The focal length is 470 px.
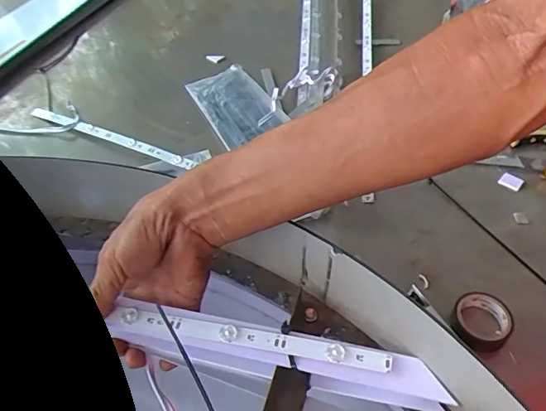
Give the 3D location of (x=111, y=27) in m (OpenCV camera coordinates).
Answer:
(-0.303, -0.332, 0.877)

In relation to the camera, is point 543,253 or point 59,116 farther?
point 59,116

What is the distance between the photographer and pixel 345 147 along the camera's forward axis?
0.985 feet

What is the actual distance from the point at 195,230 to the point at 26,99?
530 mm

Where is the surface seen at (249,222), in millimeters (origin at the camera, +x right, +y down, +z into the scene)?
(-17, 12, 331)

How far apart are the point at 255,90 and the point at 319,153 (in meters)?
0.411

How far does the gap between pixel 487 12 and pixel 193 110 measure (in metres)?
0.485

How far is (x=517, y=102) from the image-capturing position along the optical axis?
0.268 m

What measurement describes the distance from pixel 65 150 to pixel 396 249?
45.7 cm

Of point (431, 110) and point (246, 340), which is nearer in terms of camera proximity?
point (431, 110)

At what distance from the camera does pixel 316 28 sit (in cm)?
82.6

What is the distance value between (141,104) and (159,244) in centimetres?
42.6

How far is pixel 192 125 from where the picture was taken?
26.11 inches

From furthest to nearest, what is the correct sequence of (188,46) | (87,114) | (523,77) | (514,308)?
(188,46) → (87,114) → (514,308) → (523,77)

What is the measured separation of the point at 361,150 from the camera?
0.974ft

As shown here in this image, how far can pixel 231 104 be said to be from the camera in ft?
2.227

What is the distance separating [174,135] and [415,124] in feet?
1.386

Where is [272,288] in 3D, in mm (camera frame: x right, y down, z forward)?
(0, 70, 397)

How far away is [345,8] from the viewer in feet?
2.899

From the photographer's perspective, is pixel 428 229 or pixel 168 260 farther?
pixel 428 229

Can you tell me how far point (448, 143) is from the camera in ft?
0.925

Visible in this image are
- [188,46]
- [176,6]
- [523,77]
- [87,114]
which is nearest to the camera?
[523,77]

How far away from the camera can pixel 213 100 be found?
689 millimetres
